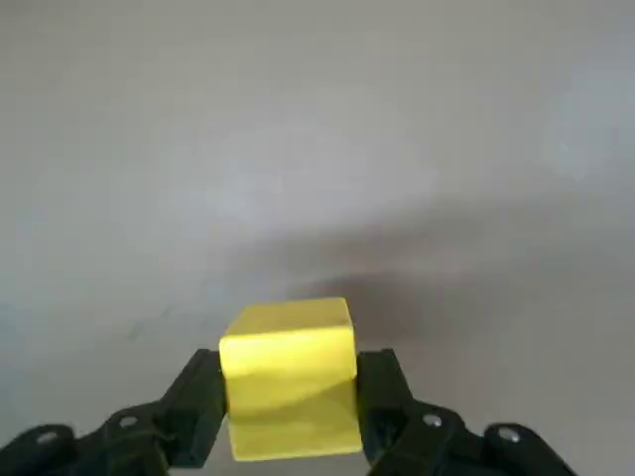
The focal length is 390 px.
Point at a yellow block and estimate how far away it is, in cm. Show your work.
Location: (288, 352)
Endpoints: (226, 385), (355, 374)
Size in the image = sqrt((355 - 226)**2 + (385 - 374)**2) = 129 px
True size ~ 4.2 cm
Distance = focal length * true size / size in the image = 390 * 4.2 / 129 = 12.7 cm
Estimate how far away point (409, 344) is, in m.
0.309
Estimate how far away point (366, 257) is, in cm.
30.4
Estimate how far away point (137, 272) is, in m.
0.309
